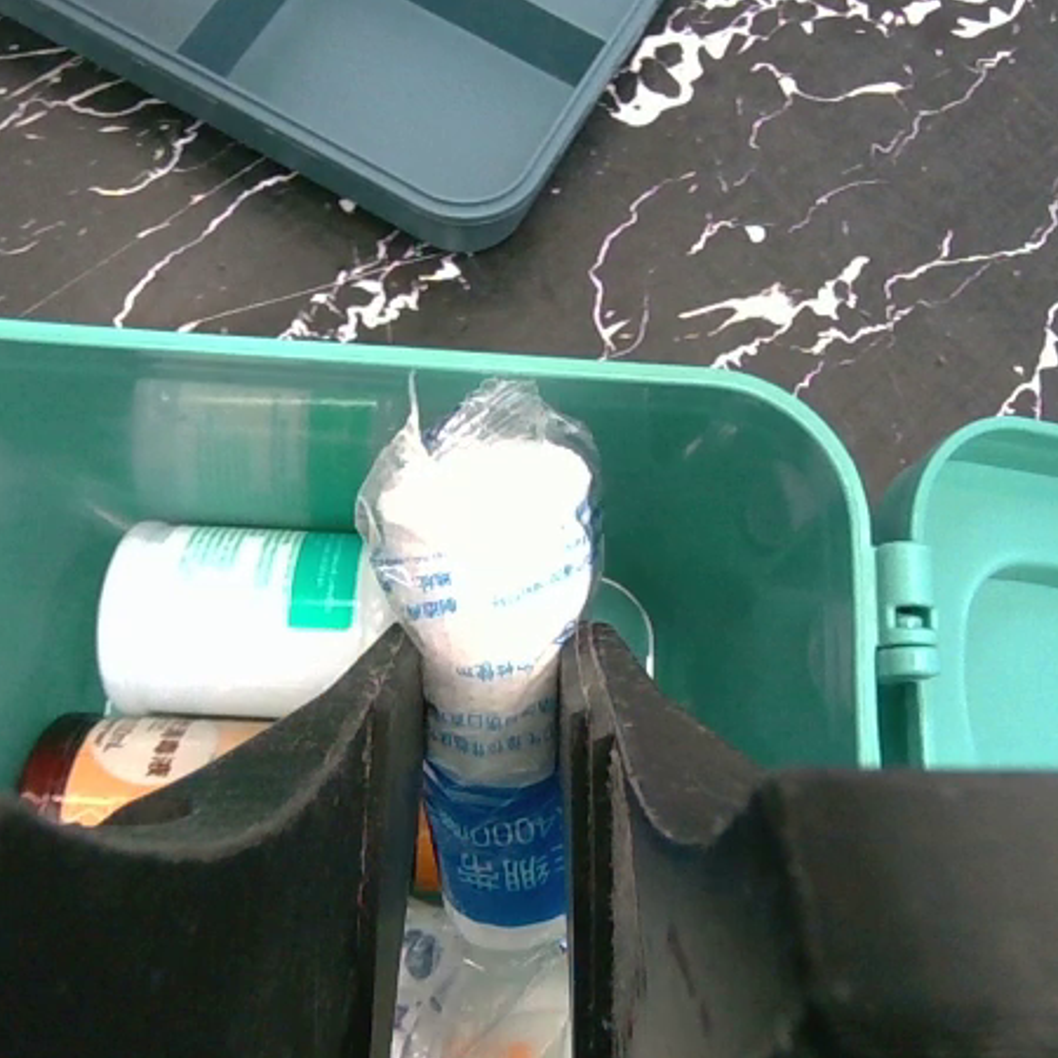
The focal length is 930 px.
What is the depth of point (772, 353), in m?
0.28
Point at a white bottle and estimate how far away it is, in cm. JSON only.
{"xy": [224, 619], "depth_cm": 20.0}
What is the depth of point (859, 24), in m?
0.31
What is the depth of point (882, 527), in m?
0.15
